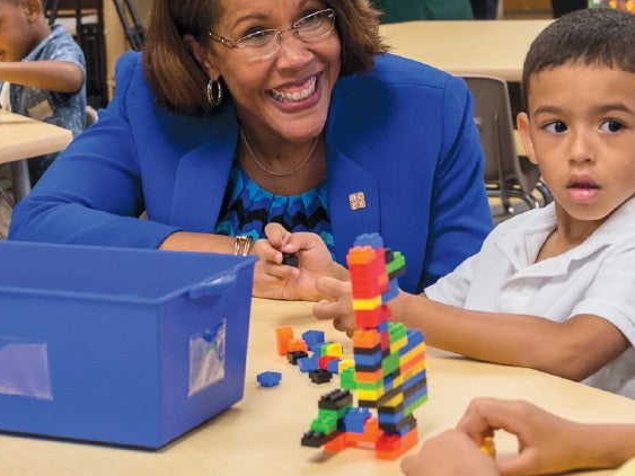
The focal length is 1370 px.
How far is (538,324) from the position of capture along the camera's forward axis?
1.38 m

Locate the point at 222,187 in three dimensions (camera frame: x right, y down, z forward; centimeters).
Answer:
(-13, -7, 189)

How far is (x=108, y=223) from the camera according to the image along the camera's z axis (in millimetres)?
1840

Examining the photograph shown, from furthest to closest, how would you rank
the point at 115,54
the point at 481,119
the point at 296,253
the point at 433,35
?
1. the point at 115,54
2. the point at 433,35
3. the point at 481,119
4. the point at 296,253

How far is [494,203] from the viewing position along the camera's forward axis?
5905mm

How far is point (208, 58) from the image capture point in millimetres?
1908

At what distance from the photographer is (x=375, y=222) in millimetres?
1861

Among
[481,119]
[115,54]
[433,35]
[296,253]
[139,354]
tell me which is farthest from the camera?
[115,54]

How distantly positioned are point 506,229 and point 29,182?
6.63 ft

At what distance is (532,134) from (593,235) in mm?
164

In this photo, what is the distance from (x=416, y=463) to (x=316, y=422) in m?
0.12

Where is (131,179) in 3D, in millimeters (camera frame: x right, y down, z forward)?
(-270, -84, 1986)

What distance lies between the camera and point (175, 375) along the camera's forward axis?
1.13 metres

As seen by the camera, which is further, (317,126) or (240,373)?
(317,126)

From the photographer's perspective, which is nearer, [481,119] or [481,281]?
[481,281]

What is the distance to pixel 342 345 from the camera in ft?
4.65

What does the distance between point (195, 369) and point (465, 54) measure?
9.26 ft

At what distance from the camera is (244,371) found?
1257 millimetres

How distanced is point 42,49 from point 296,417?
2.62 m

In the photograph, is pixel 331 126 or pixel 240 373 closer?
pixel 240 373

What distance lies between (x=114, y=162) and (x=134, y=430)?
0.89 meters

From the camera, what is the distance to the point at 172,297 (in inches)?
42.6

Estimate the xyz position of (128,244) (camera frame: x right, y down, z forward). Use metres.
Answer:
(-0.25, 0.01, 1.81)
